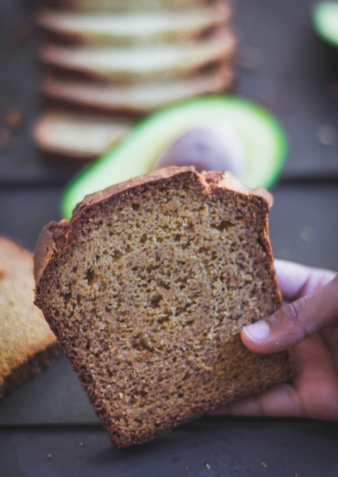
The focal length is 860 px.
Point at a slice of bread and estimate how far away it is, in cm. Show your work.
Position in the image: (162, 297)
Edge pixels: (143, 440), (175, 167)
Apparent size = √((175 - 143)² + (440 - 167)²) = 275 px
Real size ≈ 10.1 cm
Depth = focal length × real size / apparent size = 860 × 10.1 / 275 = 31.6 cm
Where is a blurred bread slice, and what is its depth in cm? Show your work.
Position in the image: (141, 58)
Edge pixels: (42, 61), (233, 53)
Apparent size = √((233 - 42)² + (61 - 53)²) = 191 px
Real size ≈ 11.2 cm
Depth = focal length × real size / apparent size = 860 × 11.2 / 191 = 50.4 cm
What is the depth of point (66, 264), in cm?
30.6
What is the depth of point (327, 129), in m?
0.527
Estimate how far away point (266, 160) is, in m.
0.435
